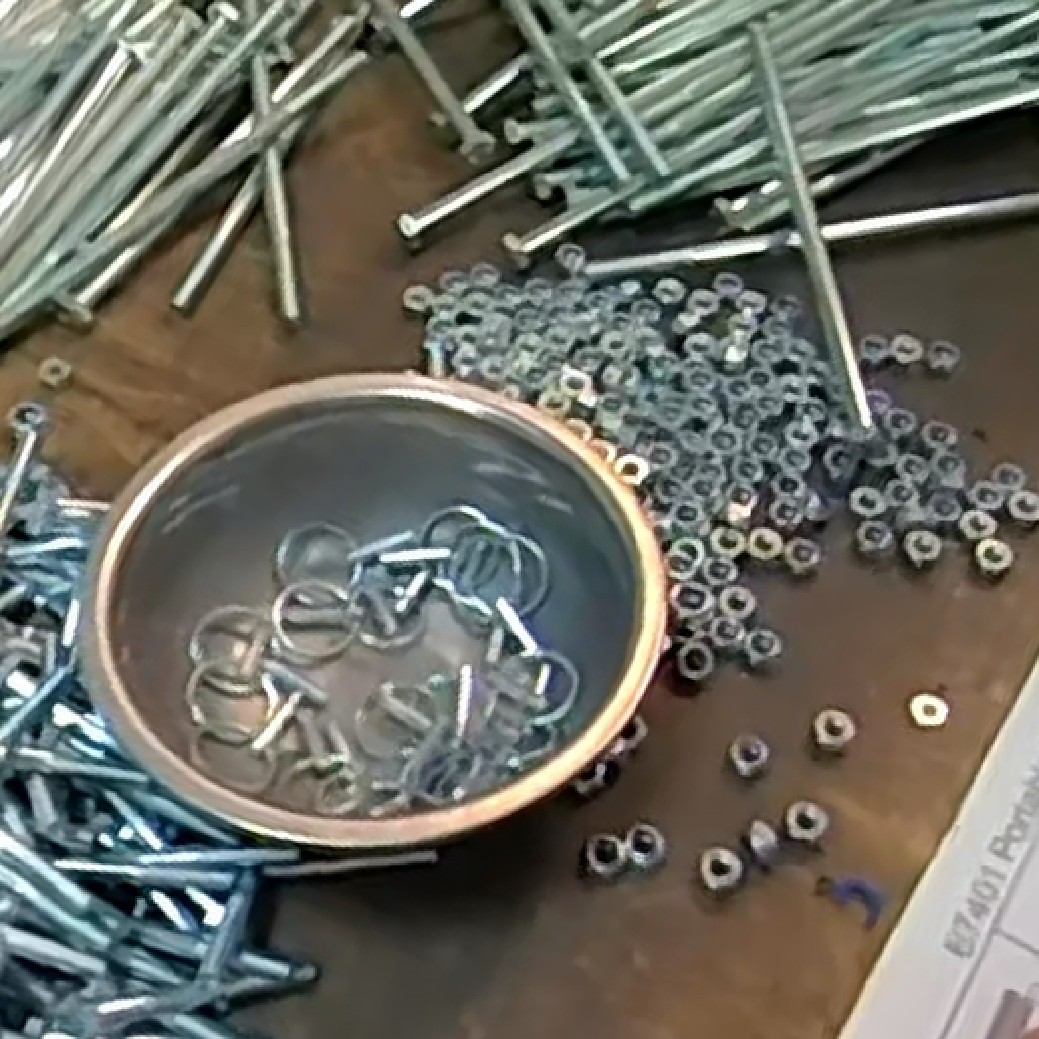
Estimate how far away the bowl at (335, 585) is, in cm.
47.5
